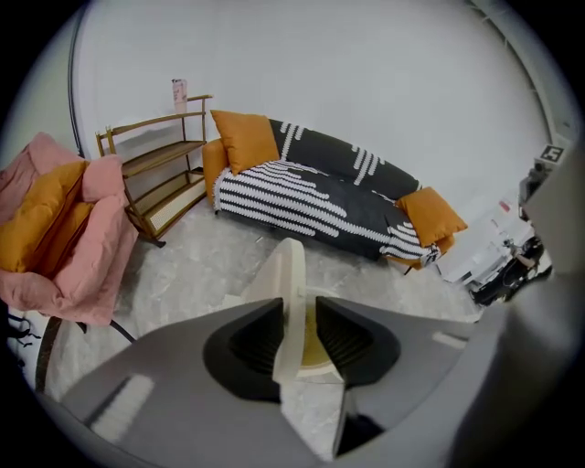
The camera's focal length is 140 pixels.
Prompt: Estimate the distance between the camera and the spot at pixel 364,159.
Options: 32.5 centimeters | 56.4 centimeters | 169.1 centimeters | 97.6 centimeters
Response: 97.6 centimeters

Prompt: Estimate the distance between the camera and the spot at pixel 226,291.
Options: 16.5 centimeters | 124.2 centimeters | 32.3 centimeters | 63.3 centimeters
Response: 63.3 centimeters

Prompt: Estimate the distance between the camera and the spot at pixel 349,223.
Options: 21.0 centimeters | 38.7 centimeters | 71.4 centimeters
Response: 71.4 centimeters

Prompt: Estimate the distance between the camera and the spot at pixel 209,160.
Options: 28.3 centimeters | 61.4 centimeters
Response: 61.4 centimeters

Prompt: Estimate the distance between the camera and the spot at pixel 398,299.
Options: 41.1 centimeters | 84.7 centimeters | 59.0 centimeters
Response: 84.7 centimeters

Prompt: Estimate the distance between the camera and the spot at pixel 356,299.
Options: 226.0 centimeters | 133.4 centimeters | 46.5 centimeters | 78.8 centimeters
Response: 78.8 centimeters

